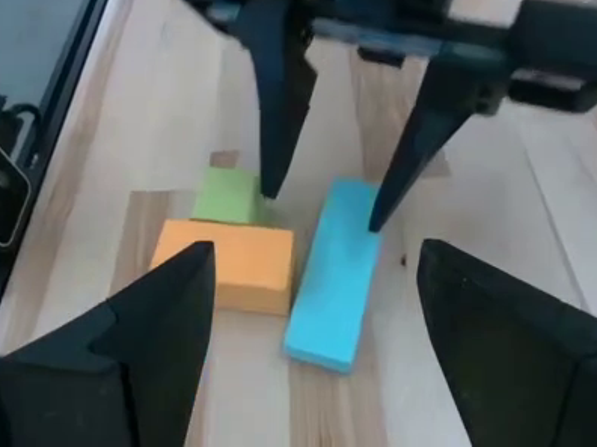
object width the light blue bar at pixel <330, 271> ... 2.9 cm
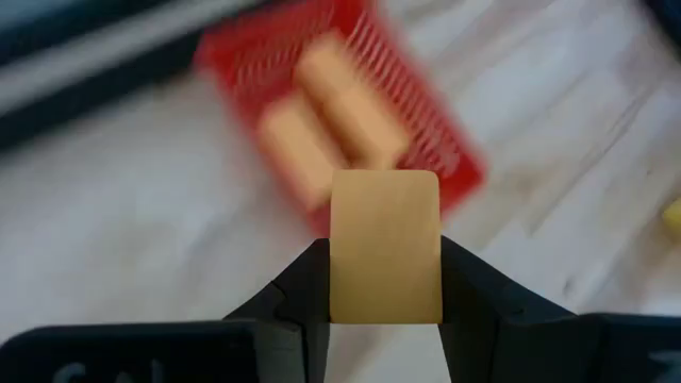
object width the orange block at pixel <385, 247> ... 2.9 cm
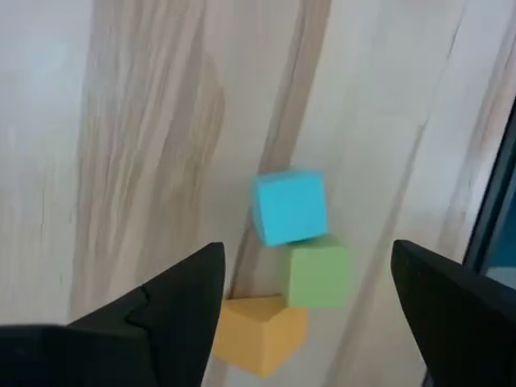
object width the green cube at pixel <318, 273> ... 3.0 cm
